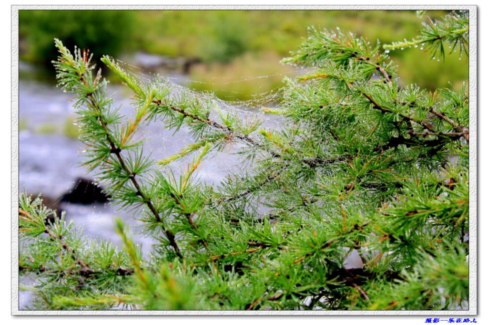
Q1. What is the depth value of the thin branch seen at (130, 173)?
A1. Approx. 60.8 cm.

